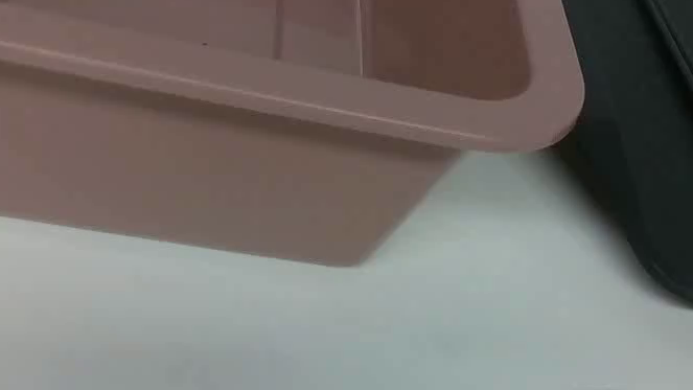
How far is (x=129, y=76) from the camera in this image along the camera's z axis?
0.19m

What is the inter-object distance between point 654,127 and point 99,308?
237 millimetres

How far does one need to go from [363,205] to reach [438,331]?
2.13 inches

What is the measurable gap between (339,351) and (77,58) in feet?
0.38

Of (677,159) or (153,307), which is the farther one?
(677,159)

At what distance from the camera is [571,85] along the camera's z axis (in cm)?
23.1

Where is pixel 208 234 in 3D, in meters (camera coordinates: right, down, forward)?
(-0.039, 0.011, 0.269)

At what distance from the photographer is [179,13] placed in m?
0.35

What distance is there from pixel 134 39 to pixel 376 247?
0.10m

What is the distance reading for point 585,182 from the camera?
0.35 meters

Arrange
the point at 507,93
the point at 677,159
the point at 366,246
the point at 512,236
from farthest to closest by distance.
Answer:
1. the point at 677,159
2. the point at 512,236
3. the point at 366,246
4. the point at 507,93

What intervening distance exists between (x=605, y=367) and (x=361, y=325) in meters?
0.08

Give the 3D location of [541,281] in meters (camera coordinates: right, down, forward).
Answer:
(0.064, 0.028, 0.308)

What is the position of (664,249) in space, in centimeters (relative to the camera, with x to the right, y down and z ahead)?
(10.9, 1.9, 32.5)

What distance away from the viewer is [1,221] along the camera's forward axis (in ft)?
0.87

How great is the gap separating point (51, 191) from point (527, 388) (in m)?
0.14

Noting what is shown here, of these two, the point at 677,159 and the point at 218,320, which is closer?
the point at 218,320

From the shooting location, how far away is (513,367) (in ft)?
0.91

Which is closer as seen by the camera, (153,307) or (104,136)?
(104,136)

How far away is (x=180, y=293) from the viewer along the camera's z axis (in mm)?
265

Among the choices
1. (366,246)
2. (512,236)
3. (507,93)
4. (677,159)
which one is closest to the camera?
(507,93)

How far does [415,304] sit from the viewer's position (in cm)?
28.5

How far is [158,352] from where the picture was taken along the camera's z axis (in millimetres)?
249
